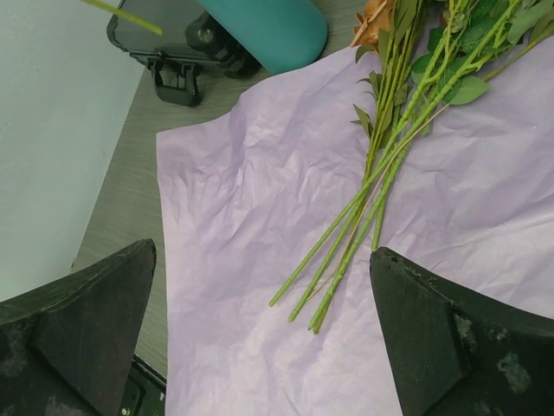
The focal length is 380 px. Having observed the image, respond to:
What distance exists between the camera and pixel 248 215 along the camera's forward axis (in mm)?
479

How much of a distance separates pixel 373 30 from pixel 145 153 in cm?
46.1

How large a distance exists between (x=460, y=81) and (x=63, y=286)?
1.170 feet

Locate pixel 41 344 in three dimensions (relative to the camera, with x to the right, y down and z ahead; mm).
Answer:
(-48, 28, 74)

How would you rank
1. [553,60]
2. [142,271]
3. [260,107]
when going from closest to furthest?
[142,271] < [553,60] < [260,107]

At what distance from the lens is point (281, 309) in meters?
0.410

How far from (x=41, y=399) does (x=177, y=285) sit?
17.86 inches

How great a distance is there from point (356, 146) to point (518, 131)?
0.149 meters

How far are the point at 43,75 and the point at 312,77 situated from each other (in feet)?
1.821

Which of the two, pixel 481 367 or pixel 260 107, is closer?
pixel 481 367

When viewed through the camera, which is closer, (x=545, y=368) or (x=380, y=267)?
(x=545, y=368)

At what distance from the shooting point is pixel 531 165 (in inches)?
11.71

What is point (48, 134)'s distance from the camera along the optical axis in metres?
0.724

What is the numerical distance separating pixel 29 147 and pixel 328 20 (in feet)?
1.963

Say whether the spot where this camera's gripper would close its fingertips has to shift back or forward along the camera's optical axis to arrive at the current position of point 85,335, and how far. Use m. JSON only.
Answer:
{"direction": "back", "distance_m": 0.057}

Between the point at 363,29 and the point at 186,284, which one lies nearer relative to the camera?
the point at 363,29

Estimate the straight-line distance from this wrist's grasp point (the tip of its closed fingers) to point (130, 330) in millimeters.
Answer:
55

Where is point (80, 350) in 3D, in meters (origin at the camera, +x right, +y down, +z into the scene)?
(-0.049, 0.035, 0.091)

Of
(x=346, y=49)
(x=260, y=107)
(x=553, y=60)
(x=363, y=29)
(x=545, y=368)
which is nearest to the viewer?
(x=545, y=368)

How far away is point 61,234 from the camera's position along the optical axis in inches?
30.42

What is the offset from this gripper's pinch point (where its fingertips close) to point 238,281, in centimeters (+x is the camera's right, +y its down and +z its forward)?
(-4.1, 7.2, 30.9)

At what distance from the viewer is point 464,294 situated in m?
0.094

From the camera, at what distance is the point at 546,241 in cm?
27.1

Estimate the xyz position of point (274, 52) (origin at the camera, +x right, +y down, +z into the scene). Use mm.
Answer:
(-3, -190, 456)

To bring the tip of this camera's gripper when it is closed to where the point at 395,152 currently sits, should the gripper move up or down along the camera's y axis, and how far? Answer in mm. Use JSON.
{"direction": "up", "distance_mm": 71}

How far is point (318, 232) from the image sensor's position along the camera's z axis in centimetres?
41.0

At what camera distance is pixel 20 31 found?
26.13 inches
